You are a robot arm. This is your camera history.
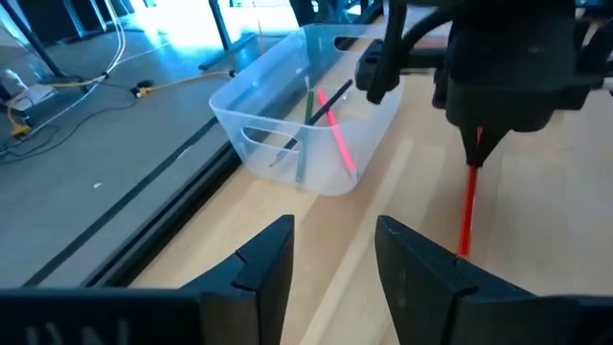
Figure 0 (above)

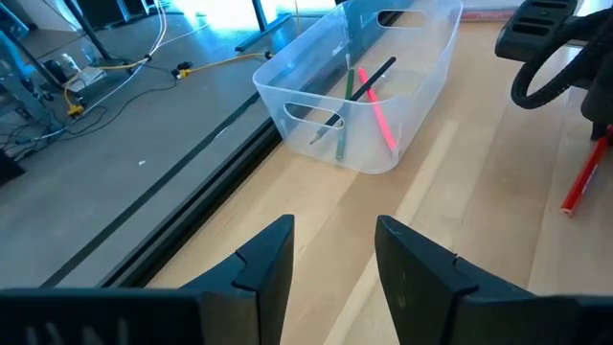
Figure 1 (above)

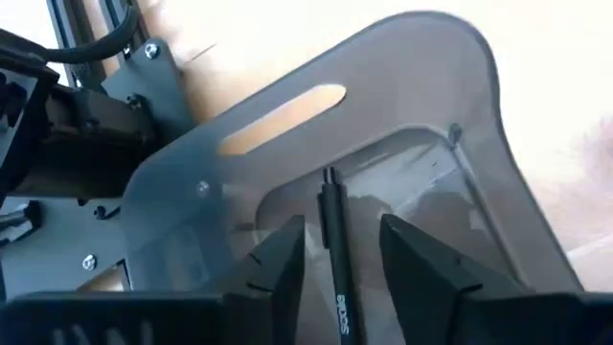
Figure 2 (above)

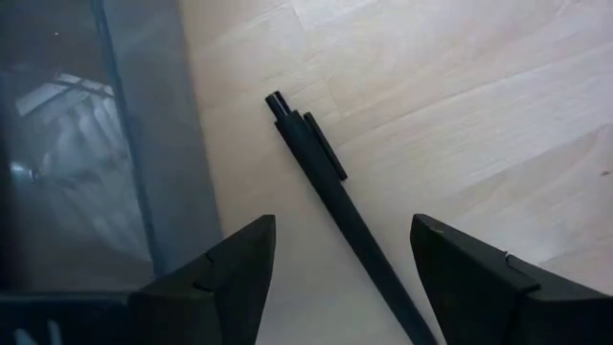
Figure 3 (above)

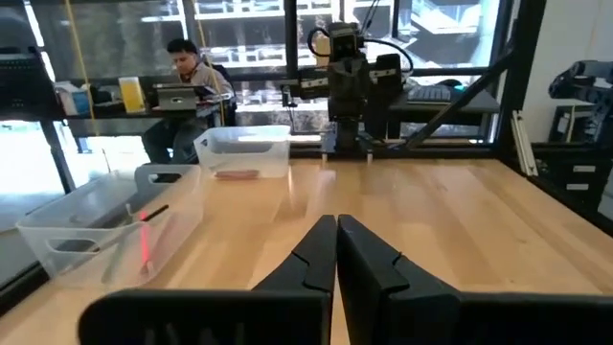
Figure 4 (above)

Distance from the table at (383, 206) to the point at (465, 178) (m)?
0.23
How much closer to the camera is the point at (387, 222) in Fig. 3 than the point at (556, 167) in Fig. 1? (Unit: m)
0.11
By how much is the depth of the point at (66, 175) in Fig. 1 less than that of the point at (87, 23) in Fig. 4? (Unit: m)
0.91
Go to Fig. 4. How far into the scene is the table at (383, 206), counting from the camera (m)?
0.53
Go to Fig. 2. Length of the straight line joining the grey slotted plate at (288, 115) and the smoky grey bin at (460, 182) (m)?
0.10
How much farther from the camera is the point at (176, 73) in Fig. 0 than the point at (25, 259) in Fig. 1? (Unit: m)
1.27
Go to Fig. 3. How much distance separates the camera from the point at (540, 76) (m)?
0.12
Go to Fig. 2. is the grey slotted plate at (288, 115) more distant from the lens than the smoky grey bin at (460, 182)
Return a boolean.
true
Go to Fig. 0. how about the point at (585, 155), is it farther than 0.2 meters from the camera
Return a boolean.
true
